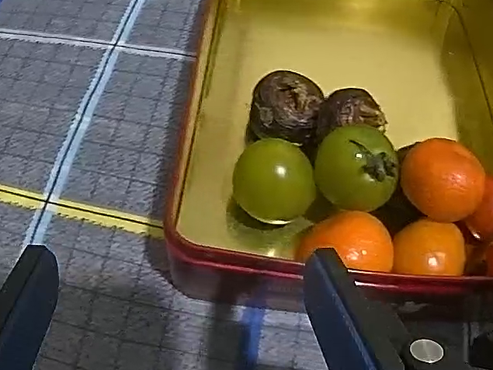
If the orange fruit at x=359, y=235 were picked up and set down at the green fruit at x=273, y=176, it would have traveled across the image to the left.
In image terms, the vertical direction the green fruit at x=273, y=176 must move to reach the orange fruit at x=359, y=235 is down.
